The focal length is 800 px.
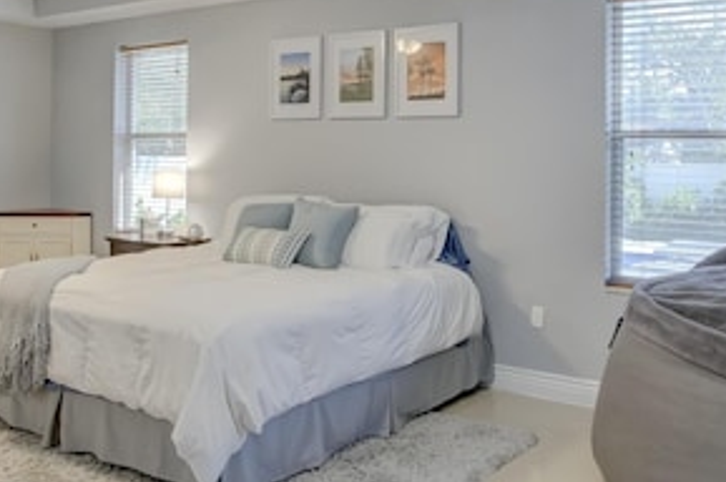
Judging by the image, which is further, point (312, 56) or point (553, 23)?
point (312, 56)

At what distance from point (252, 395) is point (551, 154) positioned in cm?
218

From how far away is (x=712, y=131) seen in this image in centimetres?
380

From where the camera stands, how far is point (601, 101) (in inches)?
160

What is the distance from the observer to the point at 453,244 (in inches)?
180

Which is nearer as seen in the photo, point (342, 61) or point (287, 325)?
point (287, 325)

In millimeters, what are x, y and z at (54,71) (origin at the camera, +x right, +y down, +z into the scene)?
(-2687, -1492, 6978)

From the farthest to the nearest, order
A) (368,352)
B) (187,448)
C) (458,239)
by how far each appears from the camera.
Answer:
(458,239), (368,352), (187,448)

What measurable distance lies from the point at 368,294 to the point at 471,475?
0.89 m

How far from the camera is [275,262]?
14.3 ft

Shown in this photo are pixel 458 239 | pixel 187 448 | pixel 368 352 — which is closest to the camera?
pixel 187 448

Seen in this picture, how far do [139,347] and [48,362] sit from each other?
60 cm

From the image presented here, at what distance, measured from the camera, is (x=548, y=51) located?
4.21 meters

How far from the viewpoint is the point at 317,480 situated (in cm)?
325

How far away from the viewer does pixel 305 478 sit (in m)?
3.27

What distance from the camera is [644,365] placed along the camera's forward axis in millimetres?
2892

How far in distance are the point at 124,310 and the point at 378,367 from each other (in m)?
1.13

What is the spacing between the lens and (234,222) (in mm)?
4922

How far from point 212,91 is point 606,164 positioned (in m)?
2.99

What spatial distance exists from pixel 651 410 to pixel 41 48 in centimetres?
600

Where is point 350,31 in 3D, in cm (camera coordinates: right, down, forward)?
(-8, -134, 500)

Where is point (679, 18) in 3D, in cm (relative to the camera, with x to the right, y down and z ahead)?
(158, -111, 385)

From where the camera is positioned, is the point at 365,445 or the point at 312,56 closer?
the point at 365,445
